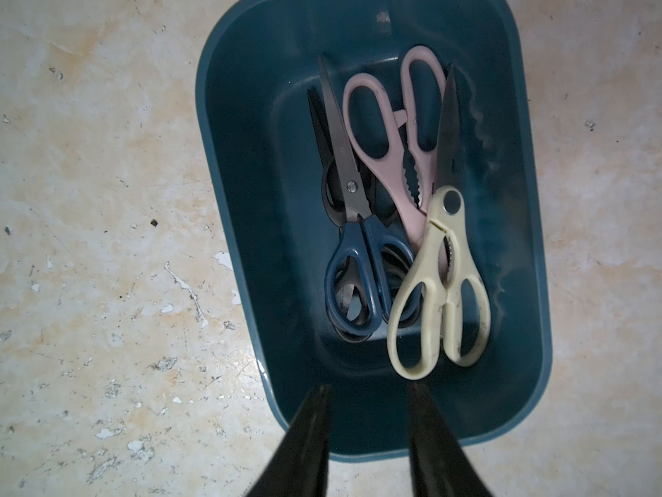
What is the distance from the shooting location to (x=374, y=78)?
176mm

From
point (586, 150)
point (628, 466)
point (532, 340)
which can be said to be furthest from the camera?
point (628, 466)

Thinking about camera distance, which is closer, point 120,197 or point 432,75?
point 432,75

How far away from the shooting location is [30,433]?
0.931ft

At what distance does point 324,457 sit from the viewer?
84 millimetres

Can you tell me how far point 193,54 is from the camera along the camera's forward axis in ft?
0.693

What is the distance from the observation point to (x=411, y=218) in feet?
0.613

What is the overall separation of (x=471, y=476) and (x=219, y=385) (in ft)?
0.771

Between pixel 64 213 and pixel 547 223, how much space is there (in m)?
0.374

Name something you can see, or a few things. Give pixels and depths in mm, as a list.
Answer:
- storage box (238, 172): 168 mm

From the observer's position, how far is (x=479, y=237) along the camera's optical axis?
192 millimetres

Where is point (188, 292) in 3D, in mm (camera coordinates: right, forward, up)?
(-113, 241, -33)

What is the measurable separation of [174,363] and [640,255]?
376 mm

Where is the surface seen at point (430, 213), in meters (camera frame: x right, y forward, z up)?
(0.067, 0.178, 0.021)

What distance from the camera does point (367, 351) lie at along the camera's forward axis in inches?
8.67

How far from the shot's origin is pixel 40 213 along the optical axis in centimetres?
24.9

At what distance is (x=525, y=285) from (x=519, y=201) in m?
0.046

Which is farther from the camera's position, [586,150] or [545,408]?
[545,408]
